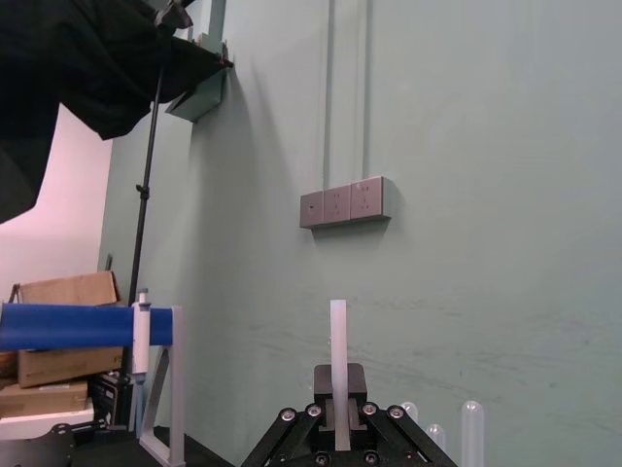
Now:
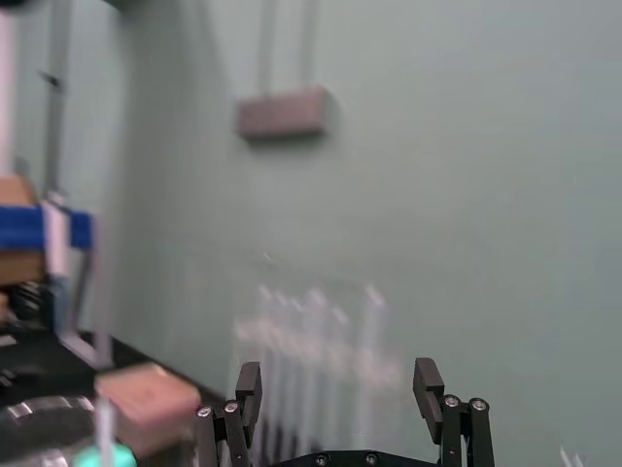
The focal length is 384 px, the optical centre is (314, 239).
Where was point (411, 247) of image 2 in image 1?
[493, 332]
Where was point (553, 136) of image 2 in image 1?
out of view
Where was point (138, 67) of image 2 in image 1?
[211, 171]
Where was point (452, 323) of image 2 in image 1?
[555, 421]
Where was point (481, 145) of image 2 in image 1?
[558, 220]
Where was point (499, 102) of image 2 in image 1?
[571, 175]
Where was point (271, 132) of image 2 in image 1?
[335, 221]
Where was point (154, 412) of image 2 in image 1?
out of view
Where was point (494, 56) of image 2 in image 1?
[557, 132]
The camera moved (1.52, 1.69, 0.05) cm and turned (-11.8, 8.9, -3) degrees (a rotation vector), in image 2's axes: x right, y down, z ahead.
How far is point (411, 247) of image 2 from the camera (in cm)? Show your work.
Same point in image 1: (493, 332)
Lens distortion: small
With the camera's turn undone = (493, 332) rotated by (11.8, -8.9, 3) degrees = (418, 255)
Parallax in y = 255 - 247 = 8 px, too small to triangulate
Depth ≈ 71.4 cm
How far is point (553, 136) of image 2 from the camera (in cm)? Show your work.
Same point in image 1: out of view, so can't triangulate
Depth ≈ 57.9 cm
